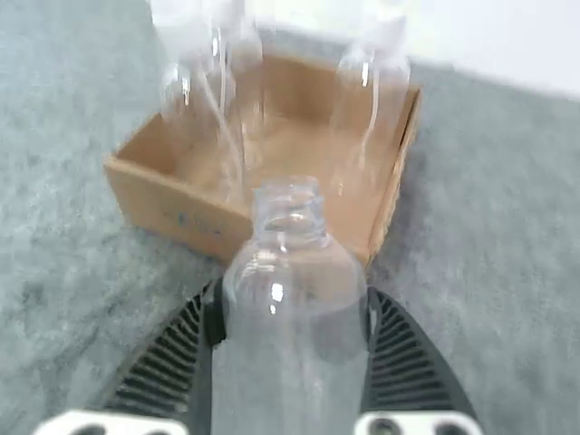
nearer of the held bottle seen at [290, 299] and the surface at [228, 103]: the held bottle seen at [290, 299]
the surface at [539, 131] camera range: 14.4 inches
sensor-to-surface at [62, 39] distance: 16.1 inches
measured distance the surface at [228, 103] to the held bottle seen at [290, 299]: 5.8 inches
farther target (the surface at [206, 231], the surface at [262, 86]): the surface at [262, 86]
